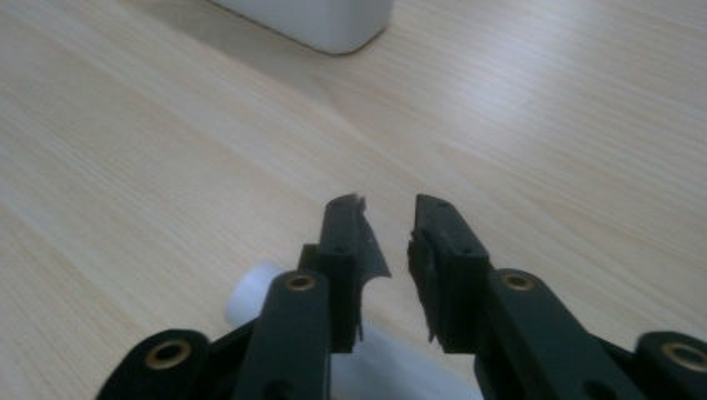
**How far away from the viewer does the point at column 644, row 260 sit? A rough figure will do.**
16 cm

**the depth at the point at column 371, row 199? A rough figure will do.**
17 cm

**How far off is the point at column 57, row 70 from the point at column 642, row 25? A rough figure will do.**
40 cm

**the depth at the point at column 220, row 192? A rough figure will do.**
17 cm

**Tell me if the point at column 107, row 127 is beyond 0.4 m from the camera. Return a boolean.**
false

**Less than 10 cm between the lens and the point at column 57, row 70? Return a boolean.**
false

